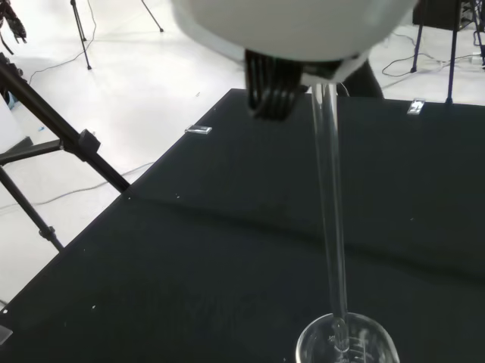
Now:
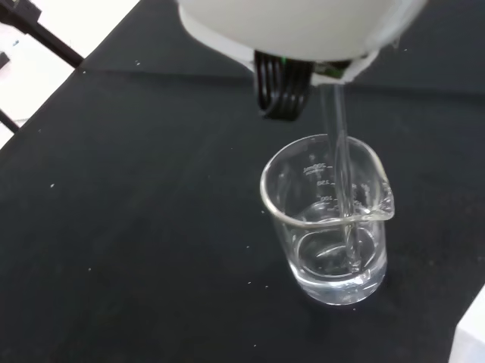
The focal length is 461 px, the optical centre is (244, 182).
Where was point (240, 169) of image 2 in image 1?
[265, 313]
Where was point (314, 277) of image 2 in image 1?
out of view
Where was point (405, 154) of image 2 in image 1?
[409, 320]
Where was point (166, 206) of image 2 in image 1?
[196, 341]
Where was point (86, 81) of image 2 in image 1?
[131, 208]
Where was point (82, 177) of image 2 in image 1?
[121, 301]
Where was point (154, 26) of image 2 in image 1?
[194, 163]
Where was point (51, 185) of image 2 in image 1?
[93, 306]
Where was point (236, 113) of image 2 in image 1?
[262, 258]
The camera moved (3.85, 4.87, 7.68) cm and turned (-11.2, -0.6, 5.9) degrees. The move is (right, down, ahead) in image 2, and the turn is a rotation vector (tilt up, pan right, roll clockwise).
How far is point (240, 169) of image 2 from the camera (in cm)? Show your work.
Match in image 1: (265, 313)
Lens distortion: small
Corrected for the turn = (265, 313) rotated by (11.2, 0.6, -5.9) degrees = (277, 217)
Parallax in y = 217 - 169 = 48 px
Pixels from centre = 217 - 182 = 35 px
Depth = (focal length * move down - pixels from centre * move ahead) / parallax = (461 * 4.87 - 35 * 7.68) / 48 = (2245.07 - 268.8) / 48 = 1976.27 / 48 = 41.2 cm
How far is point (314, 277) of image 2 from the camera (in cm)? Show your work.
Match in image 1: out of view, so can't triangulate
Depth ~ 28.6 cm
